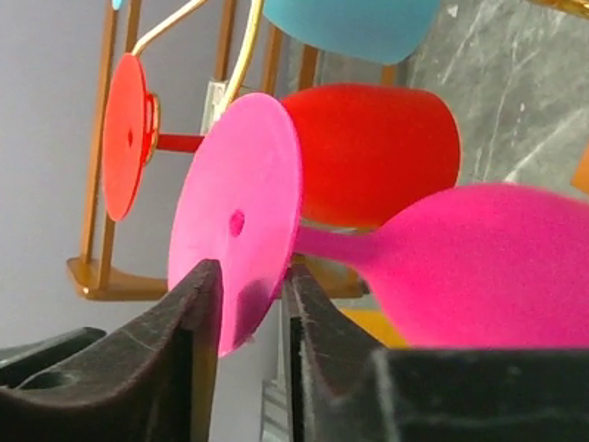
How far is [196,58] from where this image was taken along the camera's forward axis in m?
0.796

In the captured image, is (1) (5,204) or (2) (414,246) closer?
(2) (414,246)

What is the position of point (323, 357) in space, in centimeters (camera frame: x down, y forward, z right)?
(2.0, 8.7, 0.4)

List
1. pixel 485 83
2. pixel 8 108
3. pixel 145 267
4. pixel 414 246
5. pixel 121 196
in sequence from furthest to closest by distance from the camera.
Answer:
pixel 145 267, pixel 8 108, pixel 485 83, pixel 121 196, pixel 414 246

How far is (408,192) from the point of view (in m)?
0.297

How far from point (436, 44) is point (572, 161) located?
197 millimetres

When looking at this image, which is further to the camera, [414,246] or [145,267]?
[145,267]

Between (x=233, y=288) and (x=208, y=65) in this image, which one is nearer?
(x=233, y=288)

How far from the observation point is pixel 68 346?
0.305 m

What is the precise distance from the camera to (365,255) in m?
0.180

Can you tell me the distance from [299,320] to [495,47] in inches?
18.58

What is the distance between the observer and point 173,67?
77.9cm

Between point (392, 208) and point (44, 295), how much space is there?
0.547 metres

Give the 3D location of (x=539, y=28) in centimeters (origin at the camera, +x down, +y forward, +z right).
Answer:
(-15.6, 47.0, 19.9)

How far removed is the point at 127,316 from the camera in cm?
75.1

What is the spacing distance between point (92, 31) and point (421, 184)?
581 mm

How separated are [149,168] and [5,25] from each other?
0.798 feet

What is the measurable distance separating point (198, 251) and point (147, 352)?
0.095 m

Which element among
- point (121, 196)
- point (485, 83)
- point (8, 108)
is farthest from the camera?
point (8, 108)

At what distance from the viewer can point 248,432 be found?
83.5 centimetres

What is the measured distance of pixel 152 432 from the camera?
7.2cm

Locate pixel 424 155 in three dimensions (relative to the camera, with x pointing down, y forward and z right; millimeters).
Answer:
(-33, 294, 66)

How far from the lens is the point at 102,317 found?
28.93 inches
